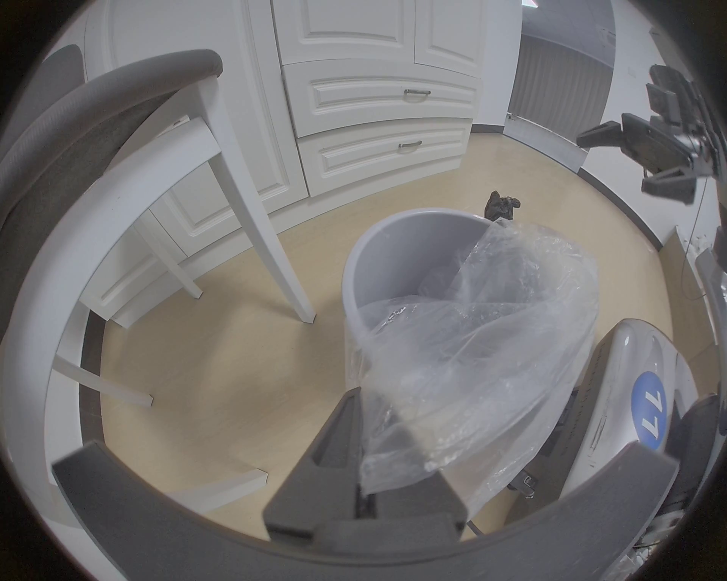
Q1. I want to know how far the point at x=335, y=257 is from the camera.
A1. About 0.519 metres.

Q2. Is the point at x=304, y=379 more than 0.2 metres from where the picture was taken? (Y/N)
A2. Y.

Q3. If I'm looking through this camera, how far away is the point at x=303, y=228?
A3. About 0.595 metres.

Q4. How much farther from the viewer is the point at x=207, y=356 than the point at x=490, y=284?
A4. About 0.191 metres.

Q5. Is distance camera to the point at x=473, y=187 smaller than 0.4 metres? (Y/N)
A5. N.

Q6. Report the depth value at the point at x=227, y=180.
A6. About 0.152 metres.

